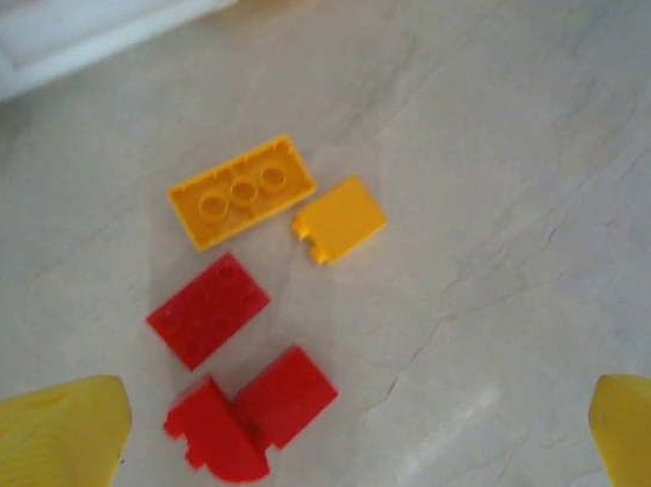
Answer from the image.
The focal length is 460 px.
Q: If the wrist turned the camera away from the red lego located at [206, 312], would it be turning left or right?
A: Right.
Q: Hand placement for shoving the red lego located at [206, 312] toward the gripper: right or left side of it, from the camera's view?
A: Left.
